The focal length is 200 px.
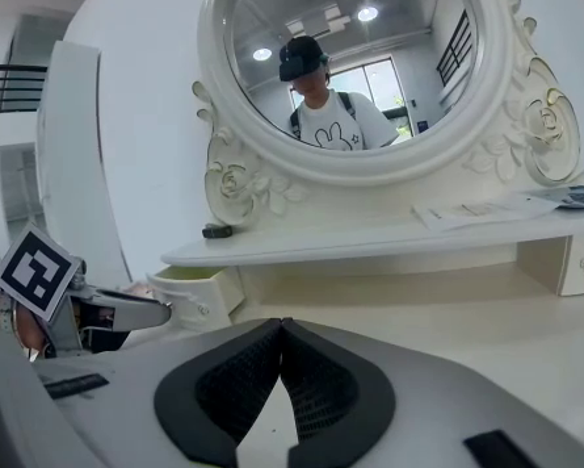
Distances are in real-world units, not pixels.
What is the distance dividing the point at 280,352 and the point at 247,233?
283 mm

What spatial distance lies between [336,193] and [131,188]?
27.67 inches

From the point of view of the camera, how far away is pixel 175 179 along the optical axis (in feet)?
1.51

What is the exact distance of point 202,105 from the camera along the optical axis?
322 mm

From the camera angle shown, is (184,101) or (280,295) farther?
(184,101)

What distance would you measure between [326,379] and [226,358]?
0.138ft

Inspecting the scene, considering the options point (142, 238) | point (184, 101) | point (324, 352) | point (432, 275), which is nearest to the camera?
point (324, 352)

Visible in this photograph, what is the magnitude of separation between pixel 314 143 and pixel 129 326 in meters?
0.34

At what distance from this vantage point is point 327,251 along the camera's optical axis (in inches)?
7.66

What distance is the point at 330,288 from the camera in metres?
0.29

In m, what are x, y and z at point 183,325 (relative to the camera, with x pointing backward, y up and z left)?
(-0.245, -0.130, 0.151)

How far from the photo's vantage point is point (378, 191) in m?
0.26

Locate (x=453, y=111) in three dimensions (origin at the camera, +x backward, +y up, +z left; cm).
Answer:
(-19.1, 15.6, -21.5)

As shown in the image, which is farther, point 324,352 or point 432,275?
point 432,275

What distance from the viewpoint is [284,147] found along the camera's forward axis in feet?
0.92

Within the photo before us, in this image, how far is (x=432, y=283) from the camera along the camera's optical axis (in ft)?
0.76

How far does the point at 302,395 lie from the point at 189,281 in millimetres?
186

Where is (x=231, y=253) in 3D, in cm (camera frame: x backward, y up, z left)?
(-25.1, -2.5, 7.8)

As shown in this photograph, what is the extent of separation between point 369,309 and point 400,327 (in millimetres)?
46

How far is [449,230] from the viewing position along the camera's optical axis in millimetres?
157

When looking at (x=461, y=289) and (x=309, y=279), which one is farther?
(x=309, y=279)

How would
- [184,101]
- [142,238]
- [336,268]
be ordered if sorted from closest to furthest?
1. [336,268]
2. [184,101]
3. [142,238]

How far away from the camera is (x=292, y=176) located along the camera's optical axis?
0.999 ft
